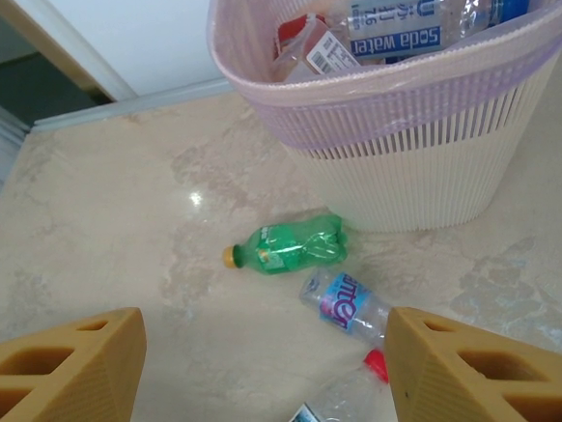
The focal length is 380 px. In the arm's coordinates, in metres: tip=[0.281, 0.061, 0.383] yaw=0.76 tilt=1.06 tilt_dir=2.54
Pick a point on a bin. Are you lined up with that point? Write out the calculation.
Bin: pixel (419, 181)
Spot straight below the gripper: (393, 398)
Error right in the picture ≈ 0.062 m
Error up in the picture ≈ 0.164 m
Picture right, in the arm's axes = (cos(yaw), sin(yaw)) = (cos(0.76), sin(0.76)) = (0.725, 0.689)
Picture up, in the arm's axes = (-sin(yaw), cos(yaw)) = (-0.689, 0.725)
Move = error right * picture right + error up * picture up = 0.062 * (0.725, 0.689) + 0.164 * (-0.689, 0.725) = (-0.068, 0.162) m
New position = tip + move = (0.281, 0.061) + (-0.068, 0.162) = (0.213, 0.223) m
Length of the move = sqrt((-0.068)^2 + 0.162^2) = 0.176 m
Lined up (within 0.02 m)? 0.176 >= 0.02, so no
